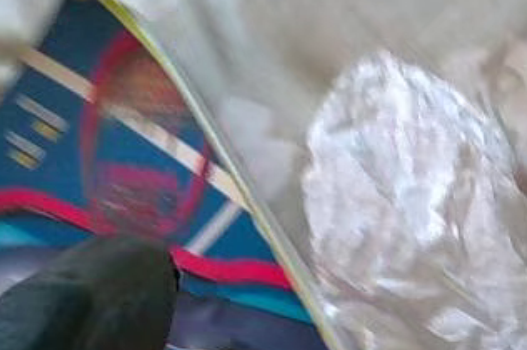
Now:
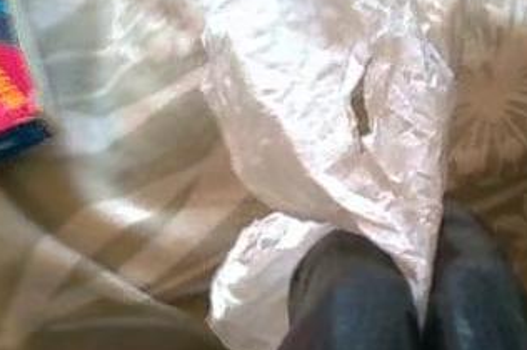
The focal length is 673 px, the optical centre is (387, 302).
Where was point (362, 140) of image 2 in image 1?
moved
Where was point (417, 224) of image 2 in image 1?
moved
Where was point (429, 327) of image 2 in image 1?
on the gripper
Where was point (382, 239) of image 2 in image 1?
moved
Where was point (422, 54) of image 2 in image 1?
moved
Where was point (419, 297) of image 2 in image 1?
moved
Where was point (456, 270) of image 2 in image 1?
on the gripper
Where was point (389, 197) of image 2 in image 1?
moved
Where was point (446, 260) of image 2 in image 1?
on the gripper
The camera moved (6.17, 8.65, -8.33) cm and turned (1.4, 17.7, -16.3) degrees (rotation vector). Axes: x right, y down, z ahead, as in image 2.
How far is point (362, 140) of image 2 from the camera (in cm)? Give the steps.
Same point in image 1: it moved, so can't triangulate
Depth by eye ≈ 8.6 cm
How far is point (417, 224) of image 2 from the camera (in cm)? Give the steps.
Same point in image 1: it moved, so can't triangulate
Depth by eye ≈ 7.5 cm
